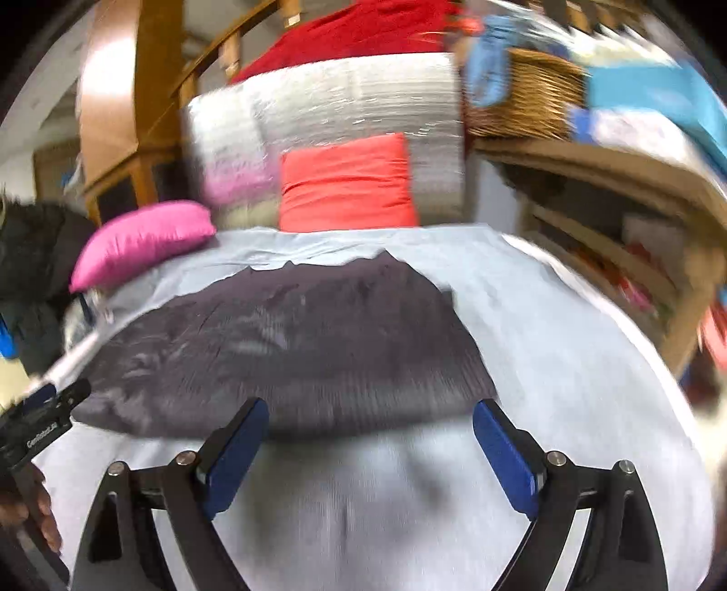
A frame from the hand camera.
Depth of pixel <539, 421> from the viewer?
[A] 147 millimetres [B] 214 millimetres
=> B
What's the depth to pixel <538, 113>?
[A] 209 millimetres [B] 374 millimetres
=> B
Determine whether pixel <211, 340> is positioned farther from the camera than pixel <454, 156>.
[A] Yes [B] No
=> B
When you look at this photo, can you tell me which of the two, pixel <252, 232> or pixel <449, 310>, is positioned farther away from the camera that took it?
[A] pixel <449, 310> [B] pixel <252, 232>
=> B
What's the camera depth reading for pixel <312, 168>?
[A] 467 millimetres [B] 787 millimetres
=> B
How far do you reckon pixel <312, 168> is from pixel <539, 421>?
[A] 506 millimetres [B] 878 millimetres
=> B
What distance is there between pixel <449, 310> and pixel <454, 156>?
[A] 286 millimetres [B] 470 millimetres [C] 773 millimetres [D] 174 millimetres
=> C
